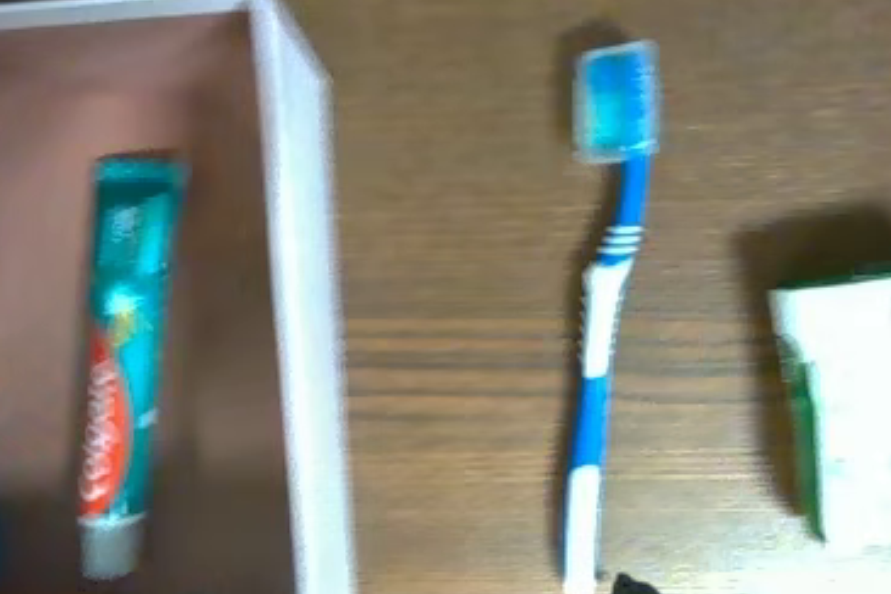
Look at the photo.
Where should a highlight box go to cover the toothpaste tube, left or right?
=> Left.
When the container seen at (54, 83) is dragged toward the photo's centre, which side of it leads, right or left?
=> Right.
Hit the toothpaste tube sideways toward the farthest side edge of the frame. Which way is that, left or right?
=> Right.
